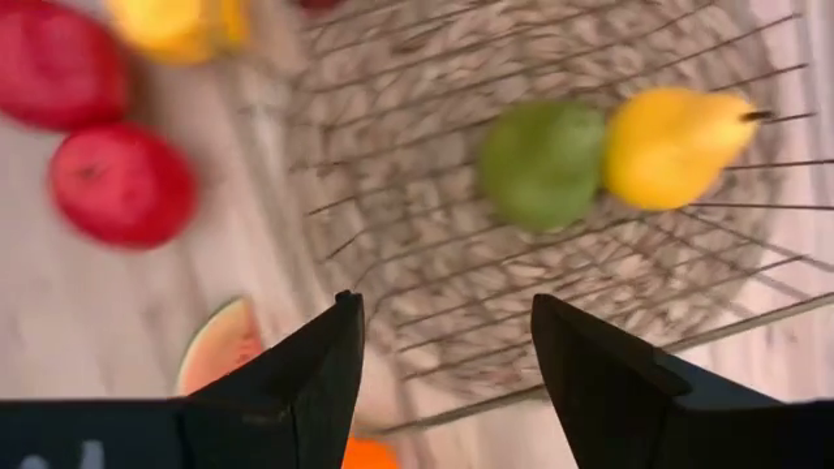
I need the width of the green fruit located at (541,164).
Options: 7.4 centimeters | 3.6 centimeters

7.4 centimeters

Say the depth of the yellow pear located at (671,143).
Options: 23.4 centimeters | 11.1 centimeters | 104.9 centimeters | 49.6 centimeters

23.4 centimeters

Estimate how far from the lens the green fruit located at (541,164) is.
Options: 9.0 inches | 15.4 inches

9.0 inches

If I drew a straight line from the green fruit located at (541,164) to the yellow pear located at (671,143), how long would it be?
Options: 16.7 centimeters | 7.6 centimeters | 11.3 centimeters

7.6 centimeters

